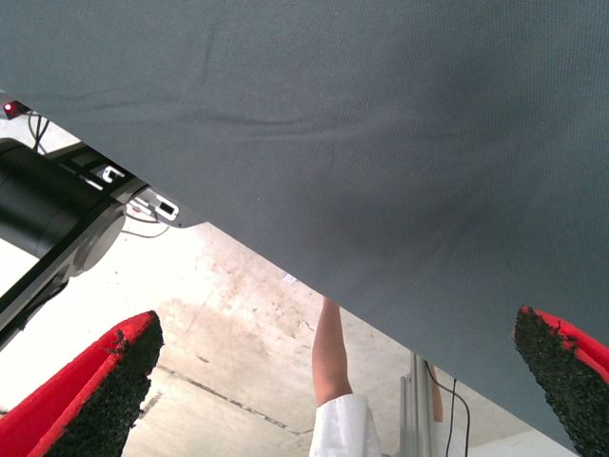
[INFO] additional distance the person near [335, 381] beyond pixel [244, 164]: 811 millimetres
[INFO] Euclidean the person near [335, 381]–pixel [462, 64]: 982 millimetres
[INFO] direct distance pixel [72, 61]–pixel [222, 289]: 1551 millimetres
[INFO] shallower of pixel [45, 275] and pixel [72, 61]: Pixel [72, 61]
